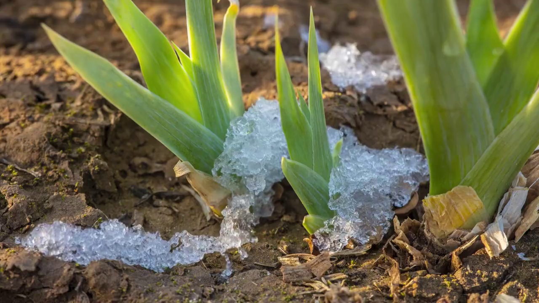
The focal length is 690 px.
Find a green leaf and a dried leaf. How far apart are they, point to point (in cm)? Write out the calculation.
Green leaf: pixel (143, 105), depth ~ 30.1 cm
Dried leaf: pixel (453, 211), depth ~ 29.4 cm
Gap across the image ~ 14.1 cm
Depth gap = 30.1 - 29.4 = 0.7 cm
Distance = sqrt(gap across the image**2 + depth gap**2) = sqrt(14.1**2 + 0.7**2) = 14.1 cm
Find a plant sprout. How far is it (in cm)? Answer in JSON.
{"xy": [307, 136], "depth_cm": 31.1}
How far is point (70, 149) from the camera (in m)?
0.36
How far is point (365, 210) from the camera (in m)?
0.32
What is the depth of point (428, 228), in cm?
30.5
